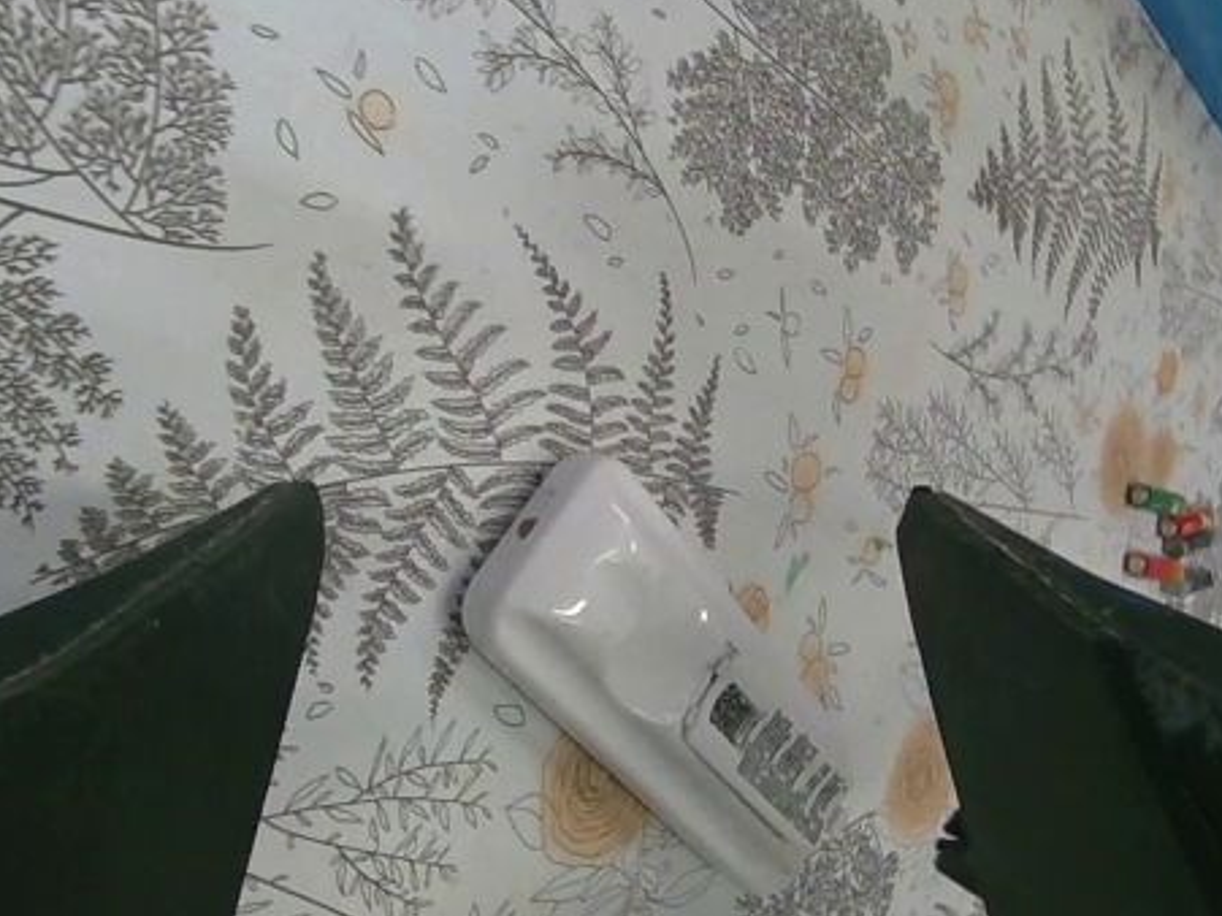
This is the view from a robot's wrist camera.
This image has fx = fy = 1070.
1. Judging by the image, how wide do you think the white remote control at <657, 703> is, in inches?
1.9 in.
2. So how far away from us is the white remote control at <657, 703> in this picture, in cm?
23.1 cm.
